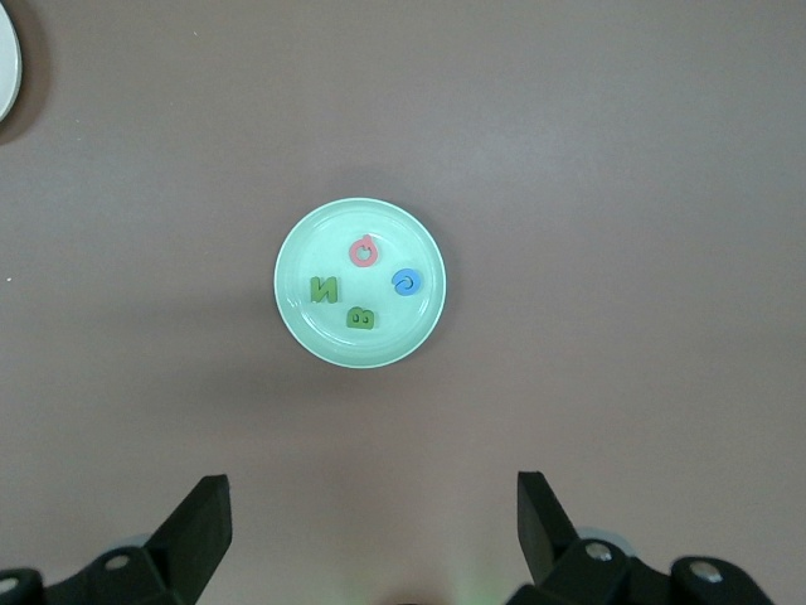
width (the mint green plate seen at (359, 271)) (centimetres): 19.7
